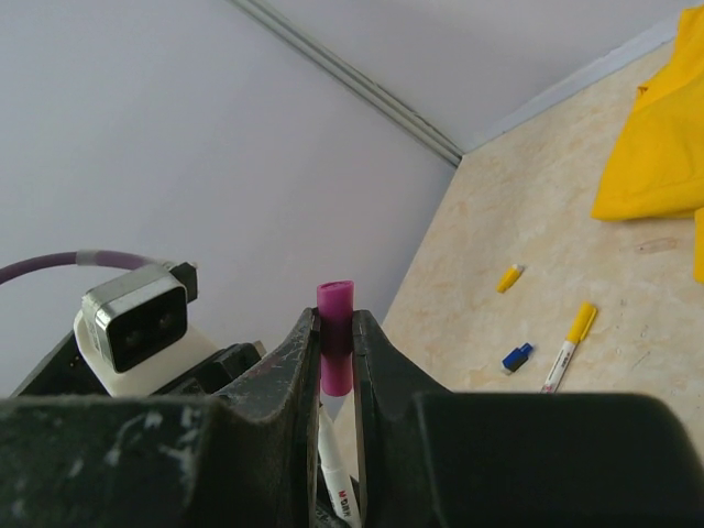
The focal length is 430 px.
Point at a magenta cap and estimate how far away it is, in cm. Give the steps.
Pixel: (336, 296)
Edges: (335, 282), (335, 395)
Apparent size = 395 - 282 = 113 px
Actual size ≈ 3.9 cm
Depth = focal length · actual size / apparent size = 430 · 3.9 / 113 = 14.8 cm
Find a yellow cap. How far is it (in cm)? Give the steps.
Pixel: (587, 312)
Edges: (573, 342), (591, 304)
Apparent size = √((591 - 573)² + (342 - 304)²) = 42 px
Actual size ≈ 3.9 cm
Depth = focal length · actual size / apparent size = 430 · 3.9 / 42 = 39.9 cm
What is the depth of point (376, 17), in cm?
74.8
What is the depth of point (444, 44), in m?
0.734
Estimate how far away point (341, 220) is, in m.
0.866
